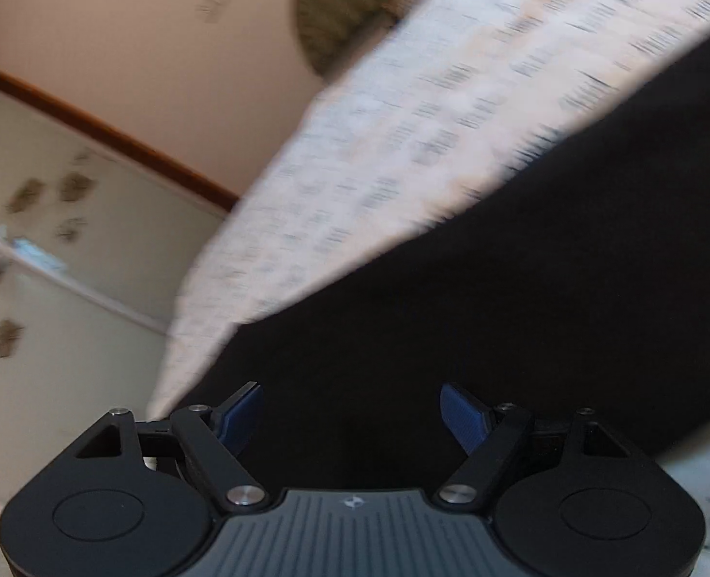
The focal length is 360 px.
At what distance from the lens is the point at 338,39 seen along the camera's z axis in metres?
1.13

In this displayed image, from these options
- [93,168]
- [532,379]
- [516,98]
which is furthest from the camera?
[93,168]

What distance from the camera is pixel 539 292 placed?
15.1 cm

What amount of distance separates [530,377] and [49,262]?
1.36 metres

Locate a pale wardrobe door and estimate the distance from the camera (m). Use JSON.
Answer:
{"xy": [56, 250], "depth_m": 0.936}

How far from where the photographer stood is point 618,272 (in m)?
0.12

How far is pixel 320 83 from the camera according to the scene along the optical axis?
1.27 m

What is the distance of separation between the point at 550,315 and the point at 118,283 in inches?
50.99

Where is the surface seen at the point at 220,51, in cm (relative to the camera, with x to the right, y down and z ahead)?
(-53.2, -95.3, 113.6)

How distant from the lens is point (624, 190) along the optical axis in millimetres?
130

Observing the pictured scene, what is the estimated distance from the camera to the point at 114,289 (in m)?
1.04

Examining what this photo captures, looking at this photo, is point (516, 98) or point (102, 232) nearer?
point (516, 98)

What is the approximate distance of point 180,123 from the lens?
1327mm

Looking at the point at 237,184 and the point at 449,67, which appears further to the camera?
the point at 237,184

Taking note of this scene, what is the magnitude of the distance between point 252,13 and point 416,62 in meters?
1.10

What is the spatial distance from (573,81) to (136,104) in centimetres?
166.9

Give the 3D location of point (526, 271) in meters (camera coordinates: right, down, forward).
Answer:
(0.083, -0.009, 0.161)

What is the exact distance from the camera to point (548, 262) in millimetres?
152
